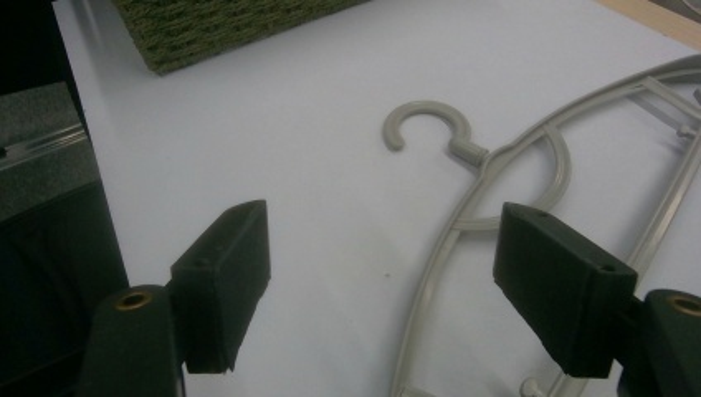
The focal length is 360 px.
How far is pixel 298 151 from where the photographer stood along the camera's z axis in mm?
270

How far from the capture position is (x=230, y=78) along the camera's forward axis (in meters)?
0.319

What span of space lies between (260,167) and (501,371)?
19.7 centimetres

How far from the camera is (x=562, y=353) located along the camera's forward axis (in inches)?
2.93

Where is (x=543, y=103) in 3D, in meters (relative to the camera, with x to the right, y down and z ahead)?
(0.160, -0.078, 0.295)

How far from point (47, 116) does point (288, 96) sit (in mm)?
1378

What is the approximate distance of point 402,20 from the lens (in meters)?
0.370

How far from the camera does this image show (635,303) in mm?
68

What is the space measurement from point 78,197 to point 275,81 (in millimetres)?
274

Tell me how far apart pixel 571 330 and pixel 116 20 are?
1.537 ft

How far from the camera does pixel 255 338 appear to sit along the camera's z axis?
0.194 meters

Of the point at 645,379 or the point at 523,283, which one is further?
the point at 523,283

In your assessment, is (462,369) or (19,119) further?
(19,119)

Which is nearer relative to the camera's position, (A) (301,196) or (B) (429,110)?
(A) (301,196)

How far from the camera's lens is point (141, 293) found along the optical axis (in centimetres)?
6.6

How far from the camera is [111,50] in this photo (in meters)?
0.345

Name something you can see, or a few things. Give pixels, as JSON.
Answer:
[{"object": "flat hanger", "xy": [486, 156]}]

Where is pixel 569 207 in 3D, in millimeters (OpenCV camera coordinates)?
(146, 6, 238)
